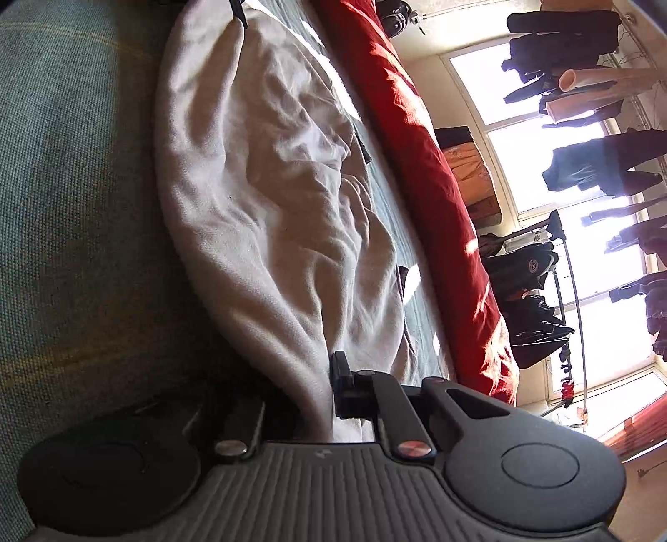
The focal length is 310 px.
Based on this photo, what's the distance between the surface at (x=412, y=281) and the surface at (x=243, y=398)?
47.0 cm
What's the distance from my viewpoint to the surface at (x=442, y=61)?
201.8 cm
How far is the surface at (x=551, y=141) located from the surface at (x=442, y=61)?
115.2 cm
